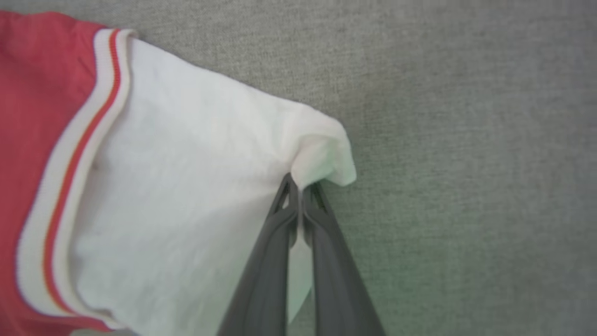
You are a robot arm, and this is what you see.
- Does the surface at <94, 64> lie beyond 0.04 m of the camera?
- yep
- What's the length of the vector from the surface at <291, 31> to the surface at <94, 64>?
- approx. 0.085 m
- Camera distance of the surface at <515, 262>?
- approx. 0.088 m
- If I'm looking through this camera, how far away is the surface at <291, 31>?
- approx. 0.094 m
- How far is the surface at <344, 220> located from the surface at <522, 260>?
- approx. 0.074 m
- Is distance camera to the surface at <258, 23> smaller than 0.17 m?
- yep
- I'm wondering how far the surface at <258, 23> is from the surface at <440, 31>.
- approx. 0.074 m
